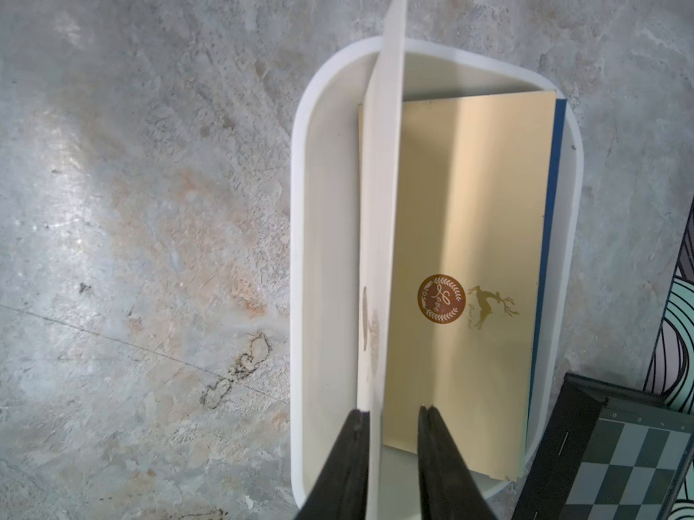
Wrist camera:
| gripper-frame vertical shift to the peach sealed envelope at pixel (472, 203) | up: 0.05m |
| the peach sealed envelope at pixel (472, 203) forward offset from fingertips along the tool axis | 0.08m |
